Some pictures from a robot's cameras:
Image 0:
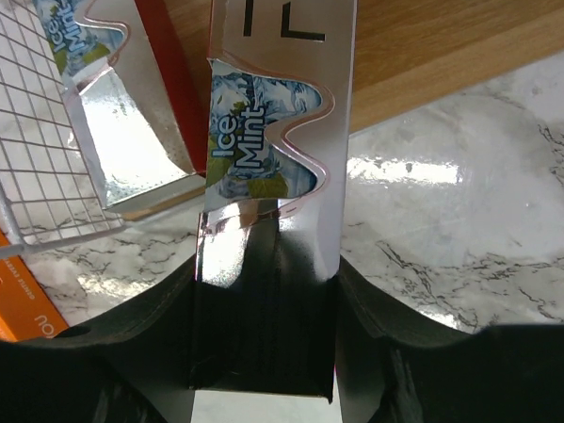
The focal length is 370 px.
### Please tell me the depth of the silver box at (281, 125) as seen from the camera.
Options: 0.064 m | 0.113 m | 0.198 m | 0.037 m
0.113 m

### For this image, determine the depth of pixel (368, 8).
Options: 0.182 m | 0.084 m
0.182 m

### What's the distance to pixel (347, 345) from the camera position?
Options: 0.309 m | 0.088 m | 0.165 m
0.088 m

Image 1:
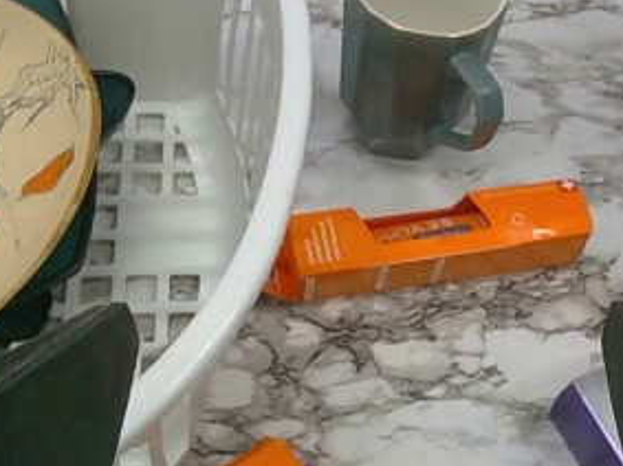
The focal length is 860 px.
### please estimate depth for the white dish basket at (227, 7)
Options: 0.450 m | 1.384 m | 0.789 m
0.450 m

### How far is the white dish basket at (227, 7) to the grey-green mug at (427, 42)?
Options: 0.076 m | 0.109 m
0.109 m

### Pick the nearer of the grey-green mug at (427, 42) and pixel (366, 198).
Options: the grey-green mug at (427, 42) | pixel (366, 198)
the grey-green mug at (427, 42)

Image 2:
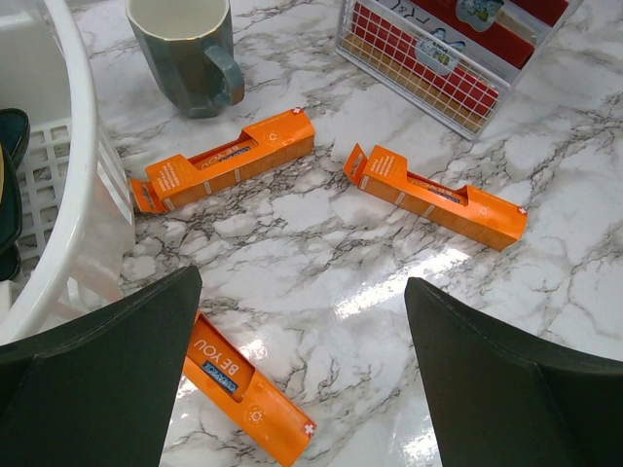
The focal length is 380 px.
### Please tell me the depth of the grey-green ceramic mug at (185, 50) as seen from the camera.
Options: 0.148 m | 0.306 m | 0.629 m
0.306 m

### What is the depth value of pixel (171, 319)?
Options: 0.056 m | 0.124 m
0.124 m

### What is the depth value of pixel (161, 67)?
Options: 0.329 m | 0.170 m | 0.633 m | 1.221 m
0.329 m

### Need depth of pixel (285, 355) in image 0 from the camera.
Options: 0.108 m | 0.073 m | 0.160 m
0.108 m

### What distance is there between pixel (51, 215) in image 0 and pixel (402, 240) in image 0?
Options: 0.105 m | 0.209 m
0.209 m

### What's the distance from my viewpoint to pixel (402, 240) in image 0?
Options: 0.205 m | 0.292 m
0.205 m

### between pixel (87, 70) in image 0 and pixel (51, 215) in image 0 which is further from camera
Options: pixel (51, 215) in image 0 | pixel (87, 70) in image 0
pixel (51, 215) in image 0

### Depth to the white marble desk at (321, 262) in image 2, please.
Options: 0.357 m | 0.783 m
0.357 m

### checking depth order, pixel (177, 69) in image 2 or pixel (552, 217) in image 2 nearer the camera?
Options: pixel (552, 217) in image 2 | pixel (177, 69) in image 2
pixel (177, 69) in image 2

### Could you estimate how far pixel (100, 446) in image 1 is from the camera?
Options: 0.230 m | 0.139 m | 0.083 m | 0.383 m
0.139 m

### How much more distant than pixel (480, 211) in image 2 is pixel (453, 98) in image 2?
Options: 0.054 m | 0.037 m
0.054 m

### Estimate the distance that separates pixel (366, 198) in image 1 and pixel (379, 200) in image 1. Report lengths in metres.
0.008 m.

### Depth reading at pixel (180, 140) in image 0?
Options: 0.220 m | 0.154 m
0.154 m

